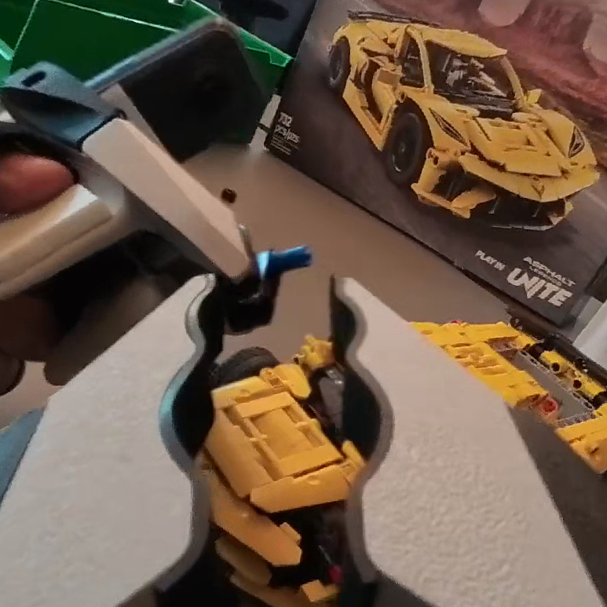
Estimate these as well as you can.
The spot at pixel (371, 179) appears at a camera distance of 0.67 m.
The distance from the spot at pixel (98, 62) to the spot at pixel (467, 546) is 0.58 m.
In this image, the depth of the spot at pixel (90, 272) is roughly 0.20 m.
